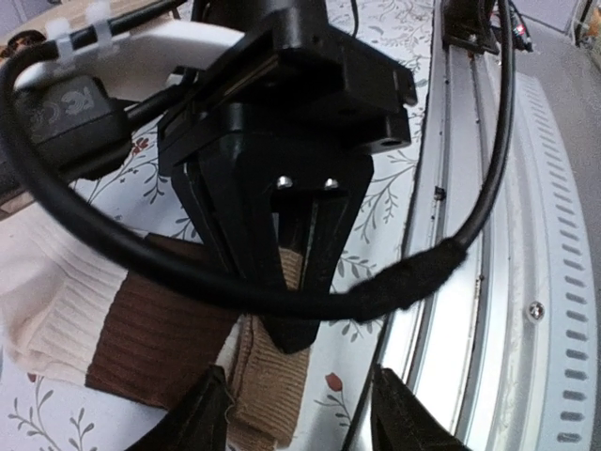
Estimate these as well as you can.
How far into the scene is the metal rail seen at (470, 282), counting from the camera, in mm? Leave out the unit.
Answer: 144
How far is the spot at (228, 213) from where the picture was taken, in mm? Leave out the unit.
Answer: 94
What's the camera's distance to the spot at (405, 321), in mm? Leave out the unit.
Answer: 135
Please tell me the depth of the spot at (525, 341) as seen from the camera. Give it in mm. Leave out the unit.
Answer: 122
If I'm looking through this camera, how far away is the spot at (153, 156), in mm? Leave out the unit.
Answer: 198
